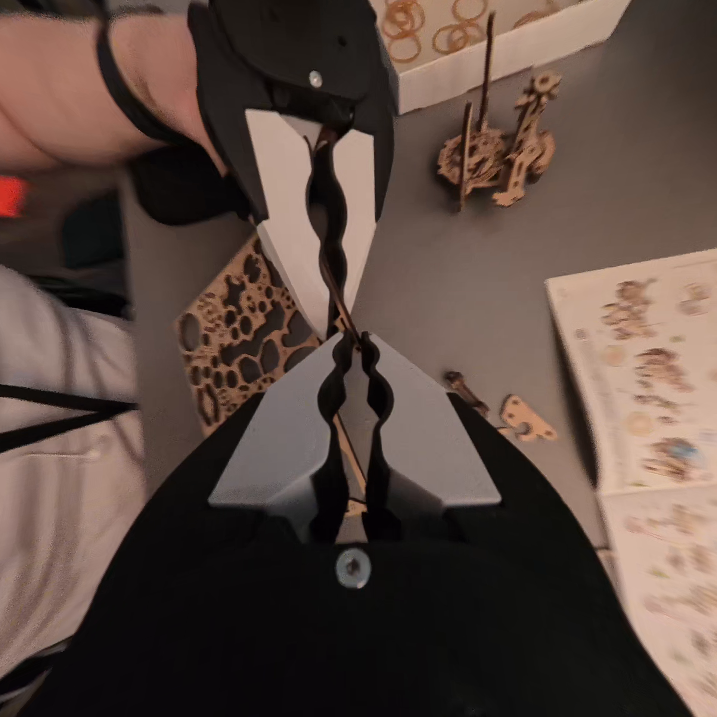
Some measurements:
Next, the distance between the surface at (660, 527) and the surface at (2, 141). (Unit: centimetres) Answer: 58.9 cm.
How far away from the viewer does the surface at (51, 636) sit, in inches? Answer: 10.2 in.
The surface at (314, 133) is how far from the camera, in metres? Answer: 0.154 m.
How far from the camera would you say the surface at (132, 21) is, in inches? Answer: 6.8 in.
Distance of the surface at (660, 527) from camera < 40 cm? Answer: Yes.
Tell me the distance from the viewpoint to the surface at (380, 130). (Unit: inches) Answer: 6.0 in.
